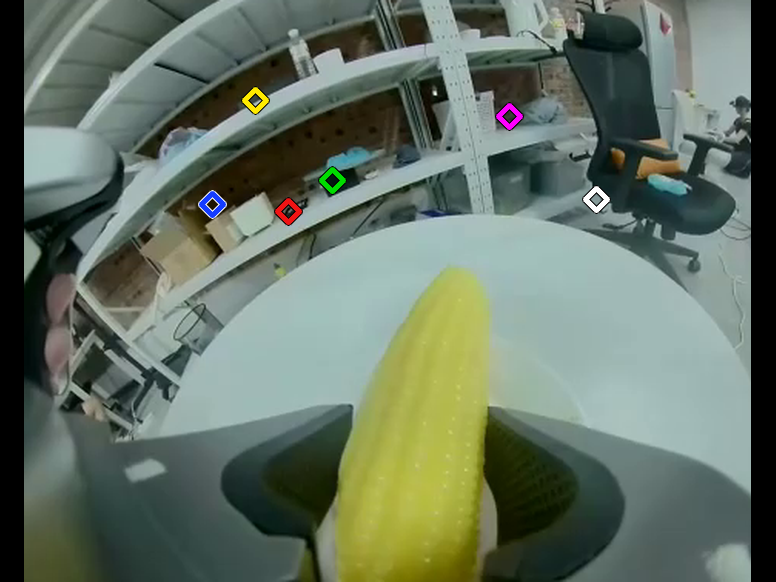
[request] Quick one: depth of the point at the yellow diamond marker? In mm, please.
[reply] Approximately 586 millimetres
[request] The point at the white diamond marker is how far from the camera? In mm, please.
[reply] Approximately 1012 millimetres
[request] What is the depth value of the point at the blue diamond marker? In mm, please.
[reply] Approximately 1238 millimetres
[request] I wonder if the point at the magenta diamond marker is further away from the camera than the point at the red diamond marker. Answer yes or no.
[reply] Yes
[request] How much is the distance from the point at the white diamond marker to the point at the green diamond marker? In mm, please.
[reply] Approximately 1461 millimetres
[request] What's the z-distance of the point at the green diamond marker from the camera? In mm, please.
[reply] Approximately 854 millimetres
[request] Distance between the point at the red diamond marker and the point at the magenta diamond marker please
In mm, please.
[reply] Approximately 1542 millimetres
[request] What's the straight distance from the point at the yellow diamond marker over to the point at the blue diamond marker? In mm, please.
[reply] Approximately 923 millimetres
